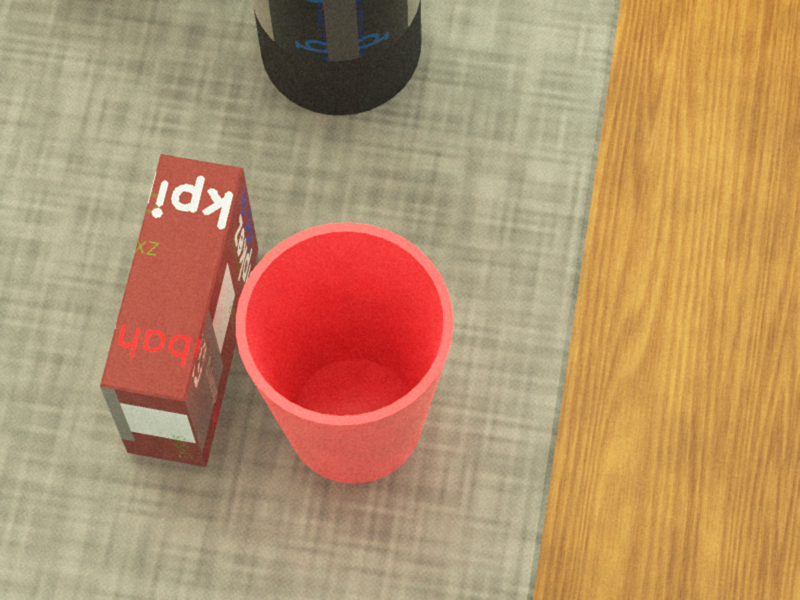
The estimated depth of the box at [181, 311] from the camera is 71 cm.
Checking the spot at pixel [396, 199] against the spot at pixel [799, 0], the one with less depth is the spot at pixel [396, 199].
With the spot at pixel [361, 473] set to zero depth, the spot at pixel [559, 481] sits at 93 cm.
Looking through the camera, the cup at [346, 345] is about 76 cm away.
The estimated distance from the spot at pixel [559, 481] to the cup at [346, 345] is 93 cm.
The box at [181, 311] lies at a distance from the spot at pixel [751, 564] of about 101 cm.
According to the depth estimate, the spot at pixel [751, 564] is 164 cm from the camera.
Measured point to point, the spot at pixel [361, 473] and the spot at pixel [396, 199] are 11 cm apart.
